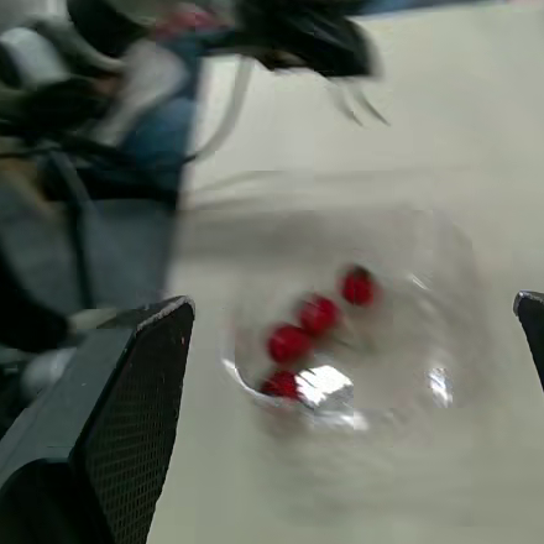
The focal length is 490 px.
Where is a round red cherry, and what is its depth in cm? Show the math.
Pixel: (291, 343)
Edges: (280, 362), (297, 328)
Size in the image = √((297 − 280)² + (362 − 328)²) = 38 px
Real size ≈ 2.7 cm
Depth = focal length × real size ÷ size in the image = 490 × 2.7 ÷ 38 = 34.8 cm
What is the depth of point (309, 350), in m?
0.357
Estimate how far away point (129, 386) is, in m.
0.068
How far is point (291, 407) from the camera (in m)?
0.327
